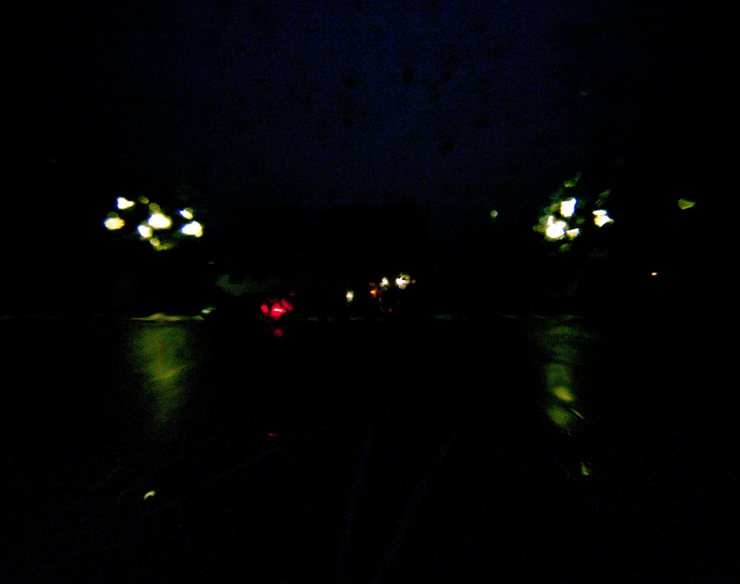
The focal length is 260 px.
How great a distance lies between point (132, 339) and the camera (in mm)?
9207

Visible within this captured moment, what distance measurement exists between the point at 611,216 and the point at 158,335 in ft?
90.9

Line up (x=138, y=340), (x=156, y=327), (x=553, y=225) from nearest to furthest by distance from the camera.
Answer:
(x=138, y=340) → (x=156, y=327) → (x=553, y=225)

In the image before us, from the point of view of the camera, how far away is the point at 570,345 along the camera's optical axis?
8.37 meters

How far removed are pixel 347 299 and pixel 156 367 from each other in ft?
46.9

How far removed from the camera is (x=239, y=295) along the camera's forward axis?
20.0 metres

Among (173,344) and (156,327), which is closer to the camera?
(173,344)

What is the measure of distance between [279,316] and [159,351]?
582cm

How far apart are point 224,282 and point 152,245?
9.29 m

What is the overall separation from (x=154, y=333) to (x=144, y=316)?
1181 centimetres

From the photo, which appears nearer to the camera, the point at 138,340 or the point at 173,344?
the point at 173,344

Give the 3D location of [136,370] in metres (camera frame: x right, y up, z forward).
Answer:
(-5.08, -1.63, 5.61)

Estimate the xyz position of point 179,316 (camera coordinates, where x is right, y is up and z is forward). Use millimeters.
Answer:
(-13137, -1514, 17784)

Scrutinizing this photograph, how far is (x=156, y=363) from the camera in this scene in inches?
244

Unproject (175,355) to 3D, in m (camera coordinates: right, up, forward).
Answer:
(-5.22, -1.61, 6.90)

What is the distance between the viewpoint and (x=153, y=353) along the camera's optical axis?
7.05 metres

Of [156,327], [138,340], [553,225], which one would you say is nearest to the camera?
[138,340]

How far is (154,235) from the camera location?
2145 cm

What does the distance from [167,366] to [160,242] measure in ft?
76.8

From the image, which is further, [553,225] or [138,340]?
[553,225]

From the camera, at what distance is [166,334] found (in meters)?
10.3

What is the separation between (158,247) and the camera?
23.9m

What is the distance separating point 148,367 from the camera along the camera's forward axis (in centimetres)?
584
